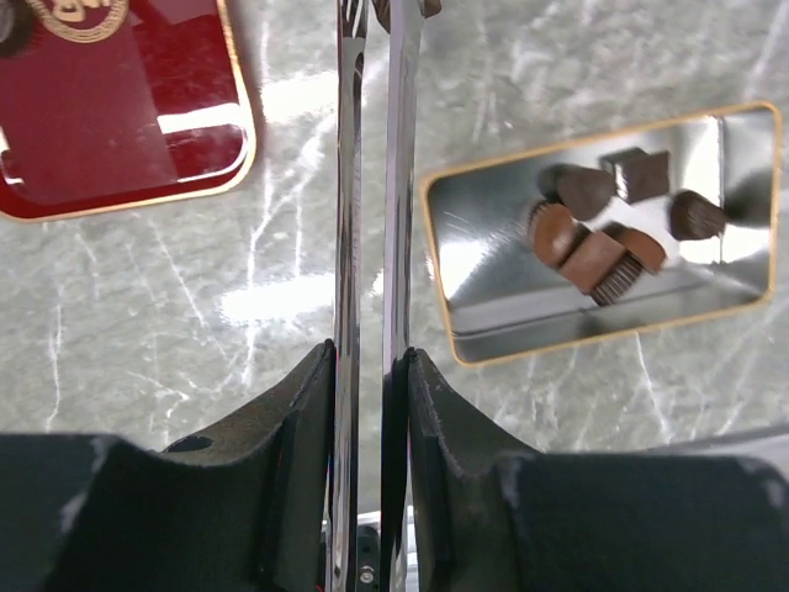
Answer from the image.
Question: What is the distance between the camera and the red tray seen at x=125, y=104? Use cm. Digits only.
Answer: 28.1

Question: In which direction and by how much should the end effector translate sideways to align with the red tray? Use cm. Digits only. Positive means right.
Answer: -15.4

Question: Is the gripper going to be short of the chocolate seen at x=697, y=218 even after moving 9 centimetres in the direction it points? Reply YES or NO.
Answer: YES

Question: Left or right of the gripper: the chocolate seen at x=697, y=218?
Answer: right

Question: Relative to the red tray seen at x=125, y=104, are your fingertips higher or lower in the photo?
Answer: lower

